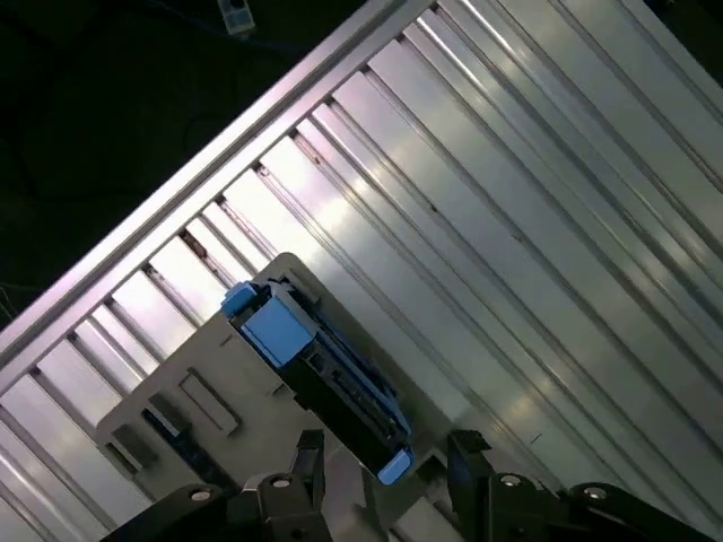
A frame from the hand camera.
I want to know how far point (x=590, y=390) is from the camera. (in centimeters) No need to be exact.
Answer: Somewhere near 37 centimeters.
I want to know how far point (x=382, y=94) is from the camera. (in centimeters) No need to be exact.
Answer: Somewhere near 37 centimeters.
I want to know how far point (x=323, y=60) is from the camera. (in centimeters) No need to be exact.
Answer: Somewhere near 36 centimeters.
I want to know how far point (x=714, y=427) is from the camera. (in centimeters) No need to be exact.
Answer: Somewhere near 38 centimeters.
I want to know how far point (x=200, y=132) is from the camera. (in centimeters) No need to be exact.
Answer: Somewhere near 119 centimeters.
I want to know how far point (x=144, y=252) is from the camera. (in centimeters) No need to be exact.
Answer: Somewhere near 36 centimeters.
